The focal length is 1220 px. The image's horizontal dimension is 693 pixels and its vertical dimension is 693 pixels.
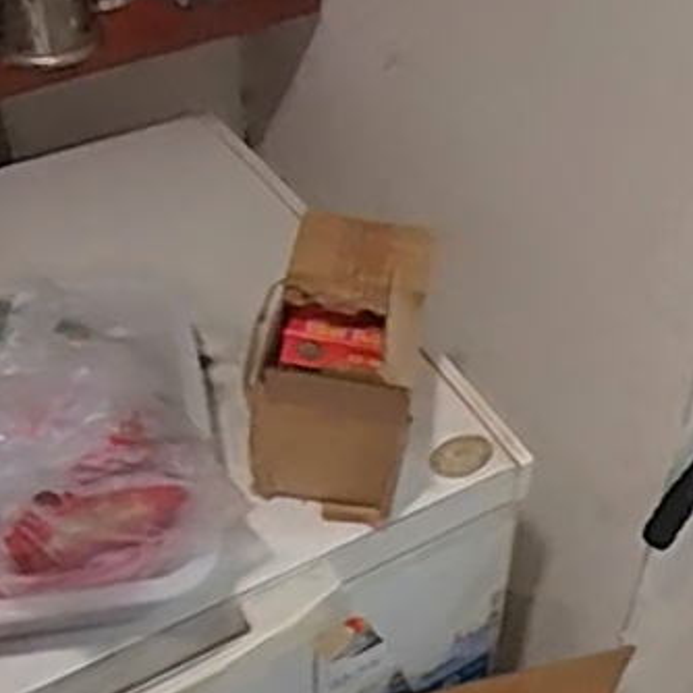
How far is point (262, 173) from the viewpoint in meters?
1.262

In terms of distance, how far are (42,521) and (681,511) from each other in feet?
1.840

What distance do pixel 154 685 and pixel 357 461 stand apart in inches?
8.85

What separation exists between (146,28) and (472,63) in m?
0.330

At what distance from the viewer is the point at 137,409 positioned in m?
0.828

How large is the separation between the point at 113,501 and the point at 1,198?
601 mm

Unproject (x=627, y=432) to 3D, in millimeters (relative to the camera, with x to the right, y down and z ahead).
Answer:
(270, 83, 1157)

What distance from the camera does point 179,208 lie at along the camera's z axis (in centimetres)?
124.1

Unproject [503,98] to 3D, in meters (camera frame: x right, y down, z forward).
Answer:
(0.158, -0.248, 1.229)

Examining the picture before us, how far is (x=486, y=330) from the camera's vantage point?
4.171ft

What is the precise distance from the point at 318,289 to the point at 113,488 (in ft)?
0.830

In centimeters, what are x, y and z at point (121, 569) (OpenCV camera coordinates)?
(-14.9, 14.9, 82.3)

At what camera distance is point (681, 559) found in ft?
4.020

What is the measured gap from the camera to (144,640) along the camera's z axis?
0.902 metres

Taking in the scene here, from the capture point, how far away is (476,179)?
126.6cm

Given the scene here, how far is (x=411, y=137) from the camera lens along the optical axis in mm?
1306

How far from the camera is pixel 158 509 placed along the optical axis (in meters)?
0.817
